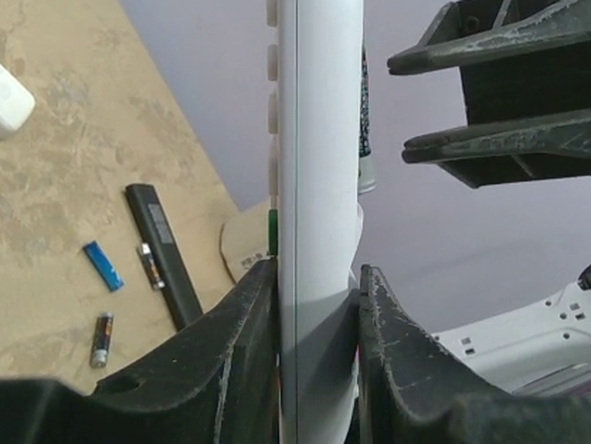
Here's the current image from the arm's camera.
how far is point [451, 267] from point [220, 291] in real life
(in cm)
~35.1 centimetres
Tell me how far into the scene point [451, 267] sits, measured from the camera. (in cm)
~78.8 centimetres
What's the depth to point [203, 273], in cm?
~60.3 centimetres
